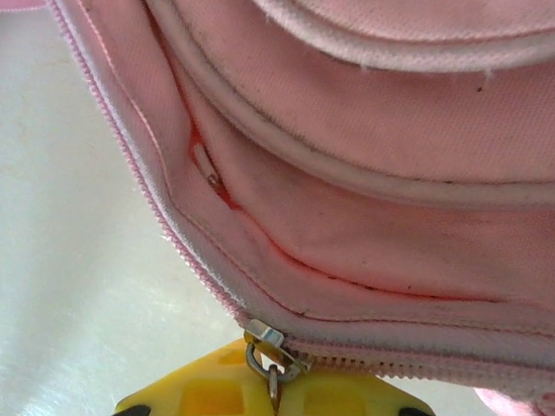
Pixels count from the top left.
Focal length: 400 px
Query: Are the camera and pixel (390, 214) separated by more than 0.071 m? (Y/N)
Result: Y.
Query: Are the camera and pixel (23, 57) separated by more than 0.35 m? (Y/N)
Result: N.
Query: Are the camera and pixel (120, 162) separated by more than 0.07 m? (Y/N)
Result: Y.
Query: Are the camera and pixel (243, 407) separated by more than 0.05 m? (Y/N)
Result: Y.
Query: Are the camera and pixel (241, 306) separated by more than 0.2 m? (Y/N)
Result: N.
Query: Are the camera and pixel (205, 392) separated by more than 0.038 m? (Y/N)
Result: Y.
